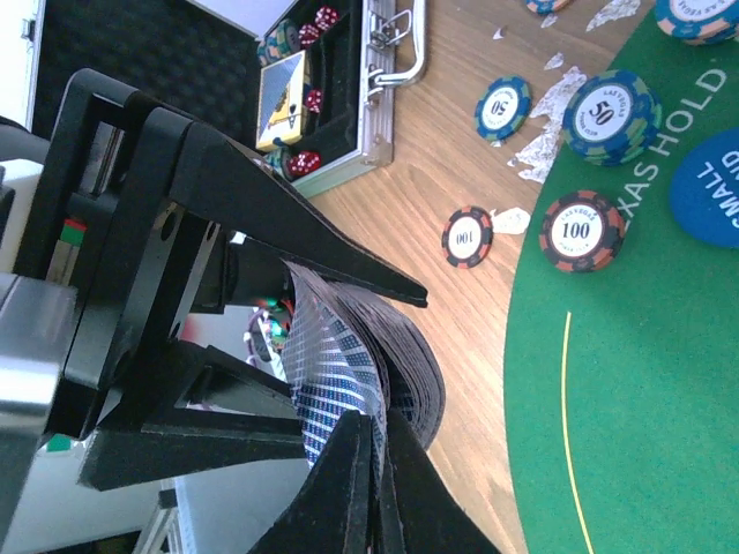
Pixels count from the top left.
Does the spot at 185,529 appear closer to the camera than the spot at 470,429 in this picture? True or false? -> False.
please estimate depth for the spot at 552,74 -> About 254 mm.
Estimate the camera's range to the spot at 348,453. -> About 73 mm.
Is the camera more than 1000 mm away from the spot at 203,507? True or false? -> False.
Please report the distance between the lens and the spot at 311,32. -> About 456 mm.
